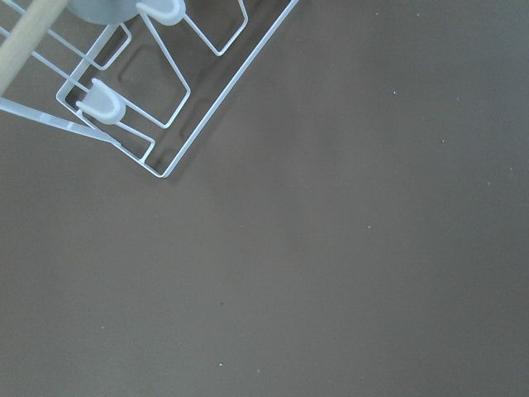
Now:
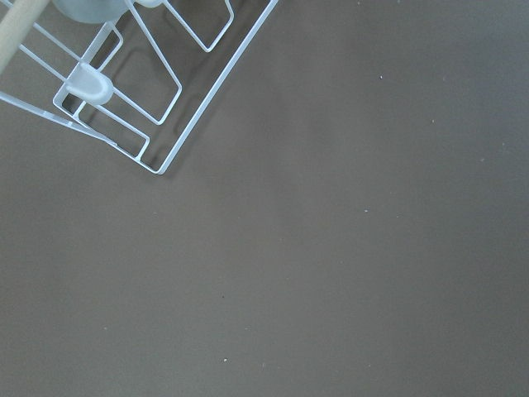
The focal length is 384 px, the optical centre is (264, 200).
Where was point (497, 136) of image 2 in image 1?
[505, 160]
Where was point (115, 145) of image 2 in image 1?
[119, 145]
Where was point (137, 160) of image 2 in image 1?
[141, 162]
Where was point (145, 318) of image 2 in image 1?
[143, 321]
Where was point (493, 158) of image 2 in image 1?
[499, 182]
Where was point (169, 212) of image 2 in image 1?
[172, 217]
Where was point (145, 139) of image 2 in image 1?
[150, 142]
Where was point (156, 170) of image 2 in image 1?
[160, 174]
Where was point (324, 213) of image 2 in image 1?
[327, 227]
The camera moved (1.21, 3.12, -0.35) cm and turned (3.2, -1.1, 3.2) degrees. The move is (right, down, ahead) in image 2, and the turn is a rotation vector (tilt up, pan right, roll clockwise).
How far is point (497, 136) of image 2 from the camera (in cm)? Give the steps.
Match in image 1: (505, 160)
Lens distortion: small
Without the rotation = (505, 160) rotated by (-3.2, 1.1, -3.2) degrees = (512, 168)
Disparity in y = 168 − 136 = 32 px
Pixels from centre = 168 − 200 = -32 px
Depth = (focal length × move down − pixels from centre × move ahead) / disparity = (384 × 3.12 − (-32) × (-0.35)) / 32 = (1198.08 − 11.2) / 32 = 1186.88 / 32 = 37.1 cm
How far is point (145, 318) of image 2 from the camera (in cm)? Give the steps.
Match in image 1: (143, 321)
Lens distortion: small
Without the rotation = (143, 321) rotated by (-3.2, 1.1, -3.2) degrees = (156, 351)
Disparity in y = 351 − 318 = 33 px
Pixels from centre = 351 − 200 = 151 px
Depth = (focal length × move down − pixels from centre × move ahead) / disparity = (384 × 3.12 − 151 × (-0.35)) / 33 = (1198.08 − (-52.85)) / 33 = 1250.93 / 33 = 37.9 cm
